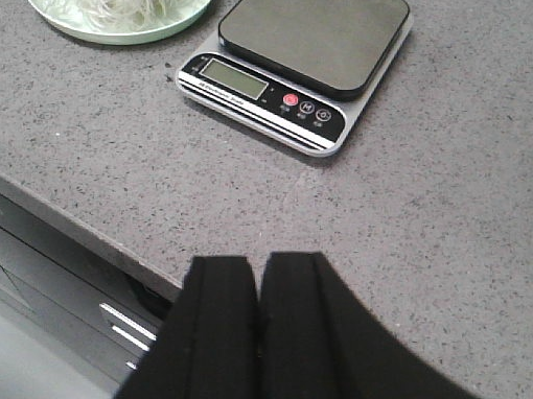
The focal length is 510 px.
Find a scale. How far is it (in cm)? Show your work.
Location: (293, 65)
Edge pixels: (231, 10), (372, 92)
Apparent size = √((372 − 231)² + (92 − 10)²) = 163 px
Physical size ≈ 14.1 cm
Depth = focal length × physical size ÷ apparent size = 510 × 14.1 ÷ 163 = 44.1 cm
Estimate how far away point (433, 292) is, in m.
0.346
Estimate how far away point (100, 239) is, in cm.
35.2
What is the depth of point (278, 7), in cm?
45.7
